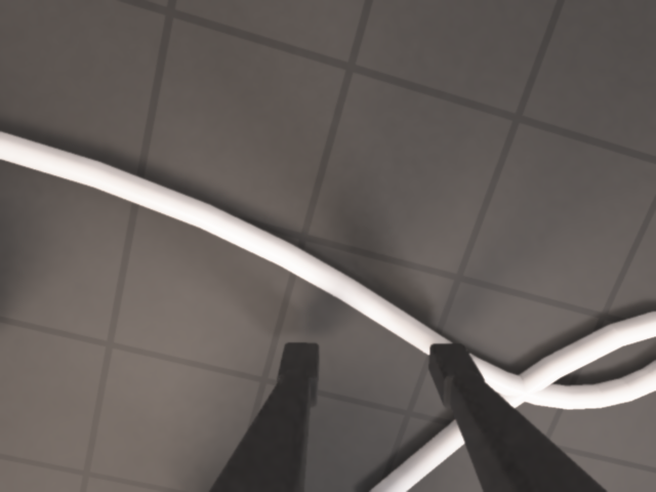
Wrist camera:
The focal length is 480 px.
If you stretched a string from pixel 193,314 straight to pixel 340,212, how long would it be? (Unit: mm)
approx 52 mm
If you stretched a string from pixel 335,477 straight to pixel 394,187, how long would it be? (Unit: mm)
approx 96 mm
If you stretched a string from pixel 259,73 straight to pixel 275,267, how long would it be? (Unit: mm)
approx 52 mm
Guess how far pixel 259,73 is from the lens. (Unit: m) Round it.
Pixel 259,73 sits about 0.12 m away.
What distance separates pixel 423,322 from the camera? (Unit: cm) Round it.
The depth is 14 cm.
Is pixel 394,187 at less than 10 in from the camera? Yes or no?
Yes
